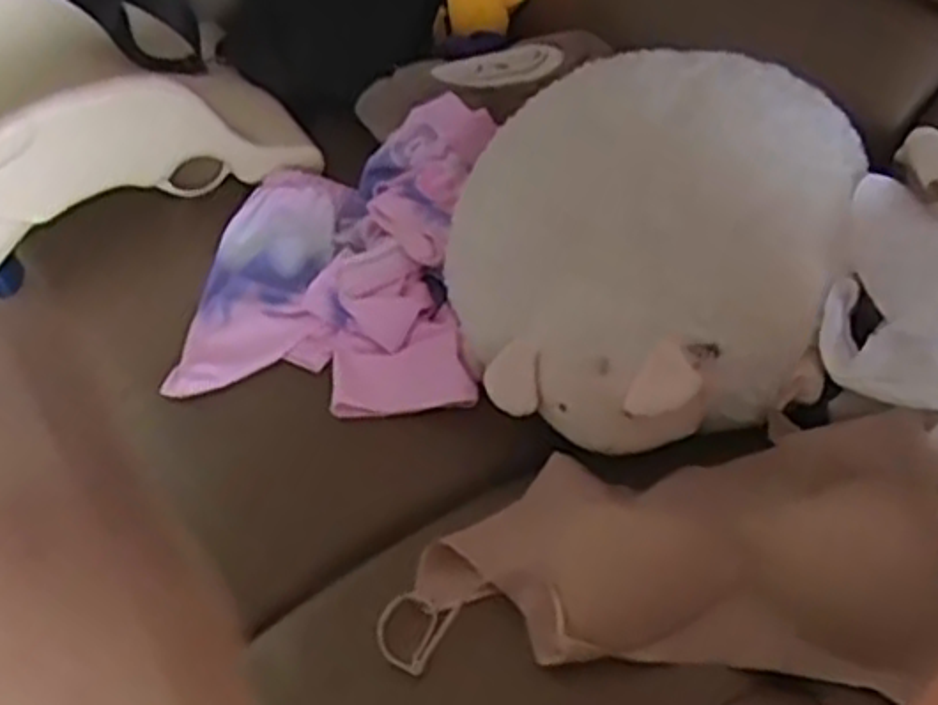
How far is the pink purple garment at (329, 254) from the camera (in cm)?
90.5
